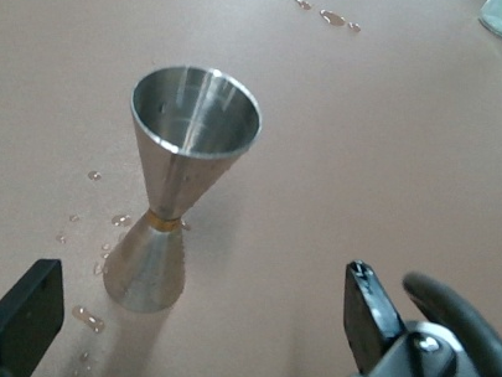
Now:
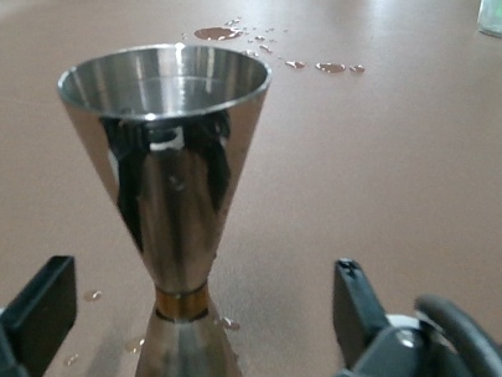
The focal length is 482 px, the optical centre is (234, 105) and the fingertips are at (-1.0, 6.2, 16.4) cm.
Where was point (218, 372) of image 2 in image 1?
[172, 261]
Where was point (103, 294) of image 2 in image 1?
[102, 175]
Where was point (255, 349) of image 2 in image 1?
[197, 247]
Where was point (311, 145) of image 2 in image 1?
[288, 96]
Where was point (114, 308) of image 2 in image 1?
[110, 187]
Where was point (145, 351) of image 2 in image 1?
[129, 236]
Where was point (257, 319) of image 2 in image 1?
[203, 227]
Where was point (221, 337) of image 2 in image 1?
[178, 243]
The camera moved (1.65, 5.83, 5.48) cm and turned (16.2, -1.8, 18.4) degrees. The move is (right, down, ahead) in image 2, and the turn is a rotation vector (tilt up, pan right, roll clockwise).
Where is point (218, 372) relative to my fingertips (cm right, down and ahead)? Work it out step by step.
In image 1: (172, 261)
Lens distortion: small
Corrected for the turn = (172, 261) rotated by (-16.2, 1.8, -18.4) degrees = (263, 441)
Disparity in y = 441 - 372 = 69 px
Pixels from centre = 441 - 105 = 336 px
Depth = (focal length · move down - pixels from centre · move ahead) / disparity = (482 · 5.83 - 336 · 5.48) / 69 = (2810.06 - 1841.28) / 69 = 968.78 / 69 = 14.0 cm
Right of the camera = (x - centre x) · depth / focal length = (218 - 234) · 14.0 / 482 = -0.5 cm
Down from the camera = (y - centre y) · depth / focal length = (372 - 105) · 14.0 / 482 = 7.8 cm
From the fingertips = (right, down, depth) - fingertips = (-0.5, 7.8, 14.0) - (-1.0, 6.2, 16.4) = (0.5, 1.6, -2.4) cm
Between the fingers? maybe
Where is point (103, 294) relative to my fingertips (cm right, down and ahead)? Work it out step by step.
In image 1: (102, 175)
Lens distortion: small
Corrected for the turn = (102, 175) rotated by (-16.2, 1.8, -18.4) degrees = (160, 362)
Disparity in y = 362 - 294 = 68 px
Pixels from centre = 362 - 105 = 257 px
Depth = (focal length · move down - pixels from centre · move ahead) / disparity = (482 · 5.83 - 257 · 5.48) / 68 = (2810.06 - 1408.36) / 68 = 1401.7 / 68 = 20.6 cm
Right of the camera = (x - centre x) · depth / focal length = (103 - 234) · 20.6 / 482 = -5.6 cm
Down from the camera = (y - centre y) · depth / focal length = (294 - 105) · 20.6 / 482 = 8.1 cm
From the fingertips = (right, down, depth) - fingertips = (-5.6, 8.1, 20.6) - (-1.0, 6.2, 16.4) = (-4.6, 1.9, 4.2) cm
Between the fingers? no
